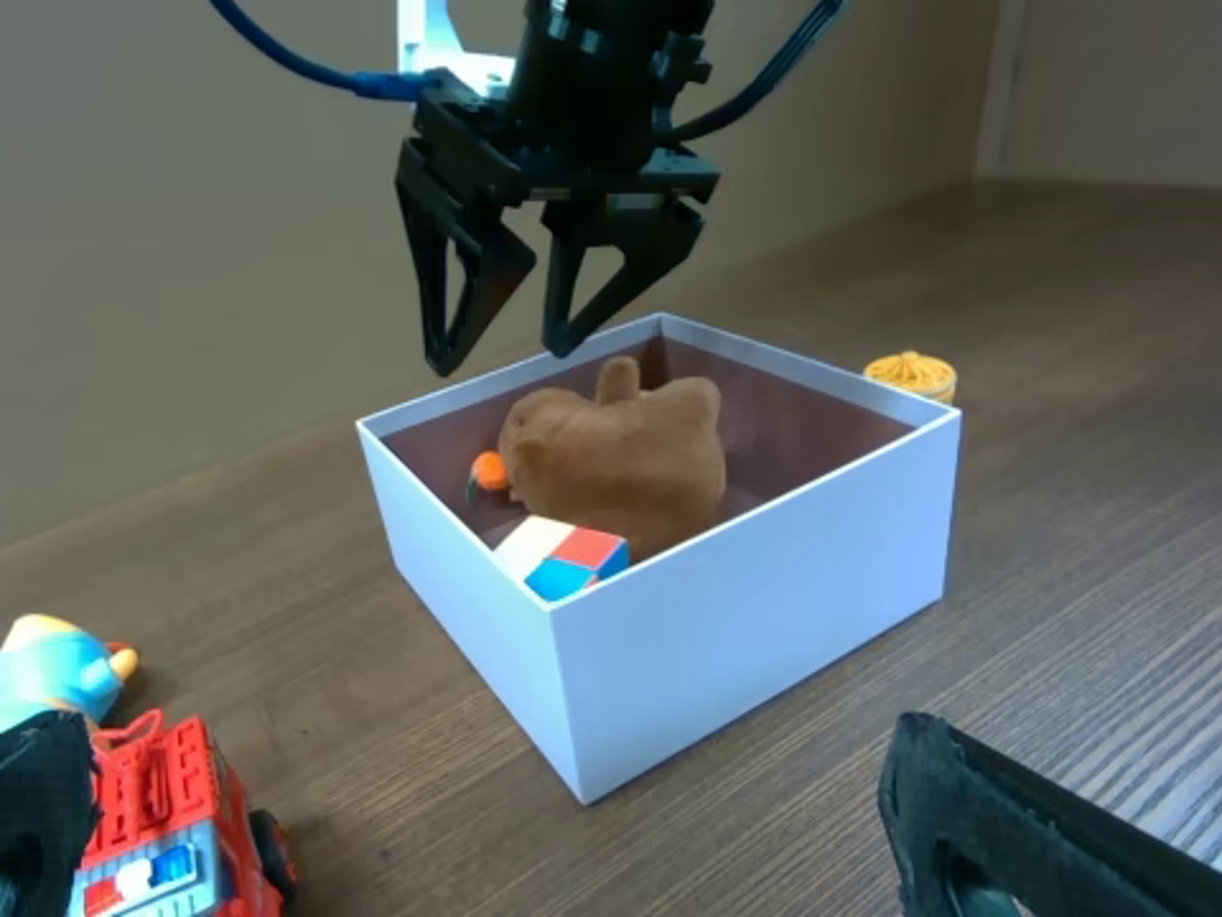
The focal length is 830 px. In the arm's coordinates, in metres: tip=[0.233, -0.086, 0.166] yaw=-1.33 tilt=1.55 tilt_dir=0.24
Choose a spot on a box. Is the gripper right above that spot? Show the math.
Box: pixel (747, 599)
Going straight down, the gripper lands: below the picture
Offset right in the picture ≈ 0.072 m
Offset up in the picture ≈ 0.167 m
Picture right, in the arm's axes = (cos(yaw), sin(yaw)) = (cos(-1.33), sin(-1.33)) = (0.238, -0.971)
Picture up, in the arm's axes = (-sin(yaw), cos(yaw)) = (0.971, 0.238)
Move = offset right × picture right + offset up × picture up = 0.072 × (0.238, -0.971) + 0.167 × (0.971, 0.238) = (0.179, -0.030) m
Target = tip + move = (0.233, -0.086) + (0.179, -0.030) = (0.412, -0.116) m
Length of the move = √(0.179² + (-0.030)²) = 0.181 m
Lined up (within 0.02 m)? 0.181 ≥ 0.02, so no
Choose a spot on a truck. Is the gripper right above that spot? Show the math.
Truck: pixel (169, 816)
Going straight down, the gripper lands: below the picture
Offset right in the picture ≈ -0.114 m
Offset up in the picture ≈ 0.097 m
Picture right, in the arm's axes = (cos(yaw), sin(yaw)) = (cos(-1.33), sin(-1.33)) = (0.238, -0.971)
Picture up, in the arm's axes = (-sin(yaw), cos(yaw)) = (0.971, 0.238)
Move = offset right × picture right + offset up × picture up = -0.114 × (0.238, -0.971) + 0.097 × (0.971, 0.238) = (0.067, 0.134) m
Target = tip + move = (0.233, -0.086) + (0.067, 0.134) = (0.300, 0.048) m
Length of the move = √(0.067² + 0.134²) = 0.150 m
Lined up (within 0.02 m)? 0.150 ≥ 0.02, so no
